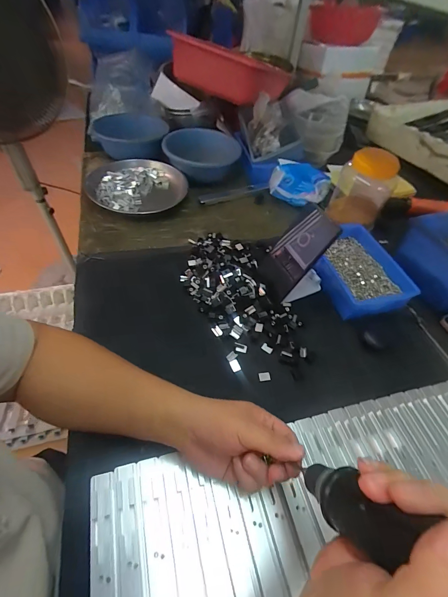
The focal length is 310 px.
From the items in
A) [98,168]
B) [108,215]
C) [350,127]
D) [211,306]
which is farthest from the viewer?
[350,127]

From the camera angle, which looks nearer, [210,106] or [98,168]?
[98,168]

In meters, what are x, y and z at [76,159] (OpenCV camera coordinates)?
(-0.571, -0.542, 1.189)

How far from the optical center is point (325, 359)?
48.2 centimetres

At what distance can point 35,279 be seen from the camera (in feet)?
5.46

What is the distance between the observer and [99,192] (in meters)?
0.71

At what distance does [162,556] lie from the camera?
30.7 cm

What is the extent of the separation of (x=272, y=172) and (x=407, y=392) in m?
0.58

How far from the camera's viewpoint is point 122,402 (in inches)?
13.64

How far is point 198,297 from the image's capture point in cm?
52.9

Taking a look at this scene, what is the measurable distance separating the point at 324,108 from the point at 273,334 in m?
0.77

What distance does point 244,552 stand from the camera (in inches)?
12.34

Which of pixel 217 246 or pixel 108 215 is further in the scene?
pixel 108 215

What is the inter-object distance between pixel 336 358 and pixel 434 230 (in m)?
0.34

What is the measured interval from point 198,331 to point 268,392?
5.85 inches

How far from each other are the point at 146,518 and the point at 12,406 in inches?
30.97

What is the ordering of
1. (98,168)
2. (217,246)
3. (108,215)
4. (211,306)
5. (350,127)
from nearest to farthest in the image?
(211,306) → (217,246) → (108,215) → (98,168) → (350,127)

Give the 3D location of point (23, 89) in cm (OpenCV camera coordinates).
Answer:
(-52.5, -54.9, 80.2)

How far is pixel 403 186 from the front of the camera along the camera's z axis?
81.8cm

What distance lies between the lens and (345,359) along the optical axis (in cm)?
48.3

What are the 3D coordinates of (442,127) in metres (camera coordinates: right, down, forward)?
(0.681, -0.534, 0.956)

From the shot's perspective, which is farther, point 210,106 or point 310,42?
point 310,42

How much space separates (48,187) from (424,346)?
1.31 metres
